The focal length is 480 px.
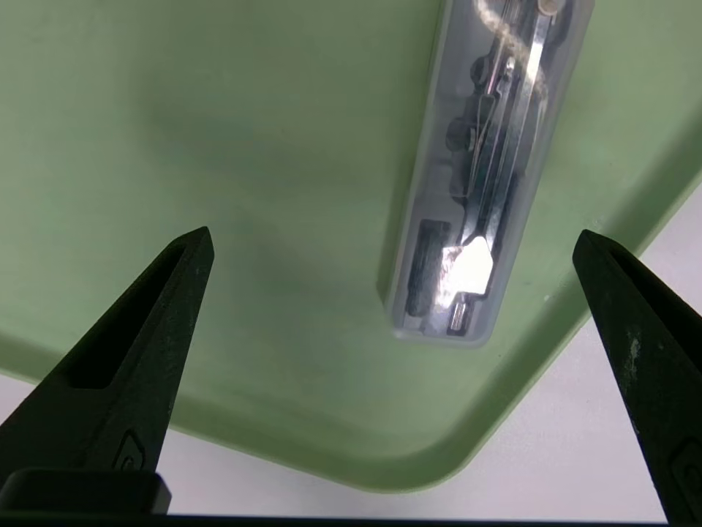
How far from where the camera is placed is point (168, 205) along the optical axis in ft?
0.508

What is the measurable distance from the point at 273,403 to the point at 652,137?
0.164 meters

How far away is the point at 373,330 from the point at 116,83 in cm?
11.6

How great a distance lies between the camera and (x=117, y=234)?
16.0 centimetres

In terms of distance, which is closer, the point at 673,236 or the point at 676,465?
the point at 676,465

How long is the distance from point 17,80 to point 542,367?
192 mm

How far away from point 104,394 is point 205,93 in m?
0.098

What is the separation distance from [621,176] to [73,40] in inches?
6.62

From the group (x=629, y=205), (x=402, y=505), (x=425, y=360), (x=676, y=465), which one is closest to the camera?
(x=676, y=465)

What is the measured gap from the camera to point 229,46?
0.437 feet

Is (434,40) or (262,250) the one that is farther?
(262,250)

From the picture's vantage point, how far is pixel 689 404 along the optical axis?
0.244 feet

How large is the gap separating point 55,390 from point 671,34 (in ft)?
0.553

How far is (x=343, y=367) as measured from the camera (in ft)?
0.605

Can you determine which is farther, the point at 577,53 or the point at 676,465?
the point at 577,53

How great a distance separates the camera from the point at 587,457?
206mm

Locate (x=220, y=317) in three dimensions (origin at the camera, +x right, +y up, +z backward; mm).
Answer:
(-48, -20, -174)

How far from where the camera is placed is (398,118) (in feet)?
0.465

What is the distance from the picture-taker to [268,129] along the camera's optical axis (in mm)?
144

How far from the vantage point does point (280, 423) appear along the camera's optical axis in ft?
0.650

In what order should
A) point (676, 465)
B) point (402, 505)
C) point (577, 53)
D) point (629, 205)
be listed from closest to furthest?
point (676, 465) → point (577, 53) → point (629, 205) → point (402, 505)

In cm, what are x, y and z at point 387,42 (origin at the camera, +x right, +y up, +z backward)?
(1.0, 6.2, -13.3)

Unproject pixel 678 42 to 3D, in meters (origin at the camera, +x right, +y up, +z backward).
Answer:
(0.091, 0.062, -0.132)
